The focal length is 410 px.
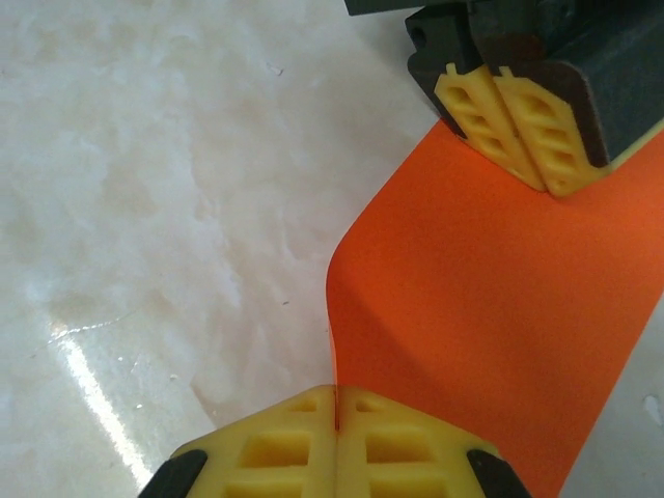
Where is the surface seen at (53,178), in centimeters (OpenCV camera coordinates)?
(-10.1, -2.7, 14.6)

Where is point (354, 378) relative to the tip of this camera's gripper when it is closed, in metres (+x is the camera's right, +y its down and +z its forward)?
(0.006, 0.004, 0.036)

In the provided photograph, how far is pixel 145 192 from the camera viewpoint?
5.73 inches

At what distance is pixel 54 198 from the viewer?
0.144m

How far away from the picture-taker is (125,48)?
163 mm

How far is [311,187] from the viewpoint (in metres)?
0.148

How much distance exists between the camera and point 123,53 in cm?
16.2

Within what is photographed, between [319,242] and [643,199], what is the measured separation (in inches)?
4.69

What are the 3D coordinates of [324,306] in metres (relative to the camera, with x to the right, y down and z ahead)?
(-0.003, 0.018, 0.136)

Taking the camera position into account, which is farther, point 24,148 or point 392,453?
point 24,148

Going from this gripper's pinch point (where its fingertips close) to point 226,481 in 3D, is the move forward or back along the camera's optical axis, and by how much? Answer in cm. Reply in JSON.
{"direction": "back", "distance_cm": 3.6}

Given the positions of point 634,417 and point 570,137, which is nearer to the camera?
point 570,137

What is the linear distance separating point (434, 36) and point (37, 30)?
159 millimetres

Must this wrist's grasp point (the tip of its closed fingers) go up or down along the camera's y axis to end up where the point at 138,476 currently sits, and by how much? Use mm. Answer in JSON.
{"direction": "down", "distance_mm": 31}

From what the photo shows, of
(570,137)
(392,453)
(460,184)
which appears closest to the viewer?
(392,453)

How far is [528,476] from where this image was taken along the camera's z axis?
0.122 meters

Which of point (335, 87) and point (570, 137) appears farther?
point (335, 87)

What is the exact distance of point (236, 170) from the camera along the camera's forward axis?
149 mm

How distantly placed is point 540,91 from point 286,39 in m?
0.109

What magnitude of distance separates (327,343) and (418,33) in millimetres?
99

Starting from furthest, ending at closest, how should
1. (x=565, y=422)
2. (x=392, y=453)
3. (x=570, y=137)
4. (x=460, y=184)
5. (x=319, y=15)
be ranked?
(x=319, y=15) → (x=460, y=184) → (x=565, y=422) → (x=570, y=137) → (x=392, y=453)

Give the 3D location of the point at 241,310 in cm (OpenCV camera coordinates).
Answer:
(-3.0, 1.9, 13.5)

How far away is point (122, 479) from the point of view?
0.119 meters

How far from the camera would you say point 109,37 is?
16.4 cm

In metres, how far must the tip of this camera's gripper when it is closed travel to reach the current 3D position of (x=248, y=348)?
0.047

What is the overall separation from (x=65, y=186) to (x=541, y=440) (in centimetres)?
18.1

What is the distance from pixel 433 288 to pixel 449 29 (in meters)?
0.077
